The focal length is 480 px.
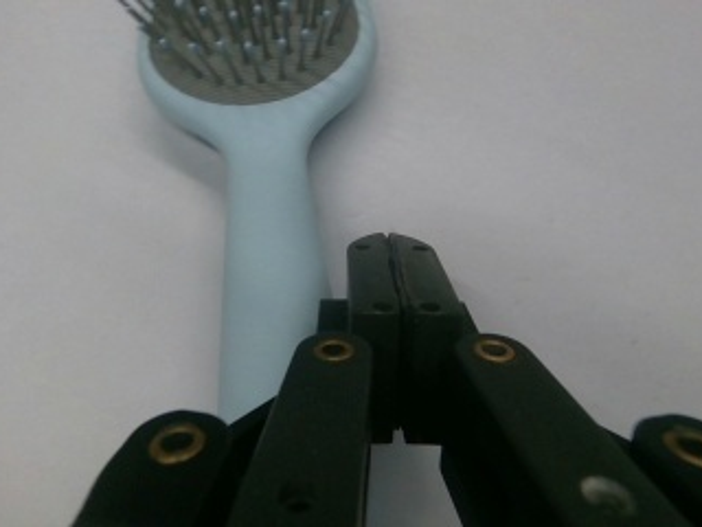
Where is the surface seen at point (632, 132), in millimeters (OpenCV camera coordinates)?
(88, -41, 149)

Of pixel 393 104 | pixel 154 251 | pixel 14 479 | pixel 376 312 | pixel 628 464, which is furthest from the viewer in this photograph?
pixel 393 104

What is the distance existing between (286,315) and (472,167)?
0.080 m

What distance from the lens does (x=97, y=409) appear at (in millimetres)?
110

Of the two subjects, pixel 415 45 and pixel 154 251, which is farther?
pixel 415 45

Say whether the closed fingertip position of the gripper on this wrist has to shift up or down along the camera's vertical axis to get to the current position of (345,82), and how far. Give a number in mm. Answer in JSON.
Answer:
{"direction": "up", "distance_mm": 56}

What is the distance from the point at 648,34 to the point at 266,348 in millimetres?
175

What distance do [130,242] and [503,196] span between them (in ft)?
0.345

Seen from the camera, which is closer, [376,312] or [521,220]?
[376,312]

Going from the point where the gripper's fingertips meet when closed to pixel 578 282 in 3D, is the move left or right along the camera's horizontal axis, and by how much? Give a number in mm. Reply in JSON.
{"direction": "right", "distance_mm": 52}

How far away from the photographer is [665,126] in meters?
0.150

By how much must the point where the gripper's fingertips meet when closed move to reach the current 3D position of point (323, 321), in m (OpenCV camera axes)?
(-0.013, 0.004, -0.026)

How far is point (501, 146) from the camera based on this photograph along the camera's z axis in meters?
0.146

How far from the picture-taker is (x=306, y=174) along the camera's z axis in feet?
0.356

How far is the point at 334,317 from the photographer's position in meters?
0.087

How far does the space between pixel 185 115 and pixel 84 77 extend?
2.31 inches

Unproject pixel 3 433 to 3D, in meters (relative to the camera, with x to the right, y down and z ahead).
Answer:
(-0.079, 0.039, 0.107)

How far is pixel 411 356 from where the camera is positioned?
74 millimetres

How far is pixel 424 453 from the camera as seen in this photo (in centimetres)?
10.1

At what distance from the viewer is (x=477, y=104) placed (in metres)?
0.153

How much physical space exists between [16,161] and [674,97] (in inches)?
8.16

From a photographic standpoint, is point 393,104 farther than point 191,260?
Yes

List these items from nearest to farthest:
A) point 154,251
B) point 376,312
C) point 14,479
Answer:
point 376,312 < point 14,479 < point 154,251

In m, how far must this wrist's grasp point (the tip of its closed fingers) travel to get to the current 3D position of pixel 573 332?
0.049

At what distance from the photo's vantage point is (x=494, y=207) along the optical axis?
0.136 meters

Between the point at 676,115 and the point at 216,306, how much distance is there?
0.154 meters

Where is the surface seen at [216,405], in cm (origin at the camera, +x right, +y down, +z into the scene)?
(-3.1, 3.3, 10.9)
